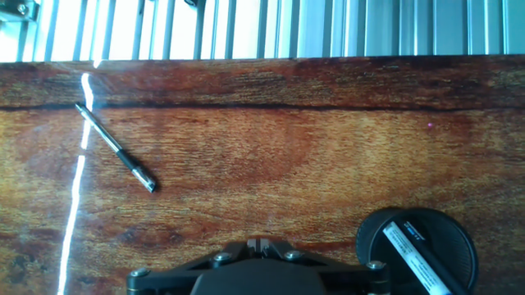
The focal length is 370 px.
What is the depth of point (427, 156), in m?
0.413
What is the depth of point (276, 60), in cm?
44.8
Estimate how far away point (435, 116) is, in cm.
41.8
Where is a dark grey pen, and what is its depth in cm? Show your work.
Location: (132, 164)
Opposite edges: (76, 103), (154, 188)
Size in the image = √((154 - 76)² + (188 - 103)²) = 115 px
Physical size ≈ 14.6 cm
Distance from the camera = focal length · physical size / size in the image = 370 · 14.6 / 115 = 47.0 cm
